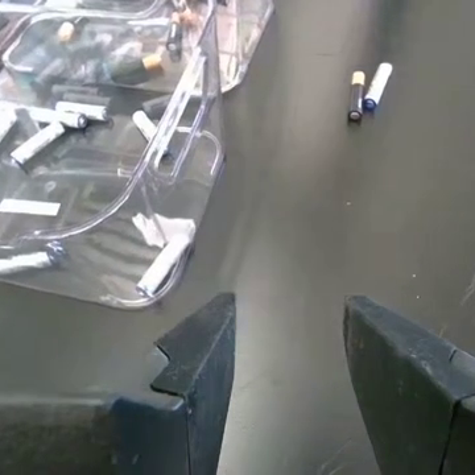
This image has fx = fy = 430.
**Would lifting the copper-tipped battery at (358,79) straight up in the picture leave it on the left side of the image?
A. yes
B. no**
B. no

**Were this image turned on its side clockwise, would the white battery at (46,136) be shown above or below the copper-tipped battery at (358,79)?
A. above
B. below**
A. above

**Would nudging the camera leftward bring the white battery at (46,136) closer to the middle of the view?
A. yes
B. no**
A. yes

